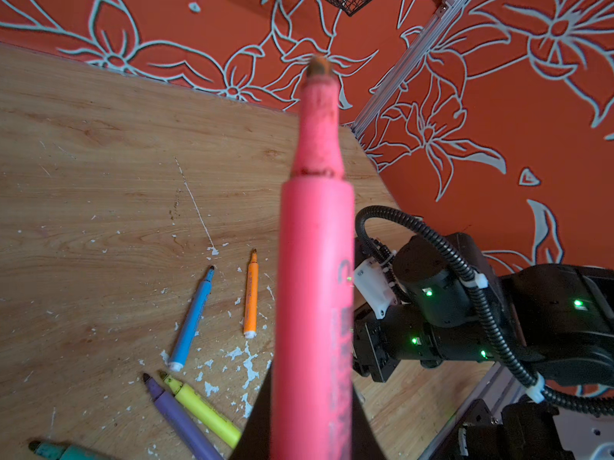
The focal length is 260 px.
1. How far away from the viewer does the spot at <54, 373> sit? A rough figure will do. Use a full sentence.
In camera coordinates, the spot at <54, 373> has a depth of 234 mm.
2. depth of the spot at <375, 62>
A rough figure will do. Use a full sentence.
The spot at <375, 62> lies at roughly 730 mm from the camera.
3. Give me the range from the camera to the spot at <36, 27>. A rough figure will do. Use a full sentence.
In camera coordinates, the spot at <36, 27> has a depth of 390 mm.
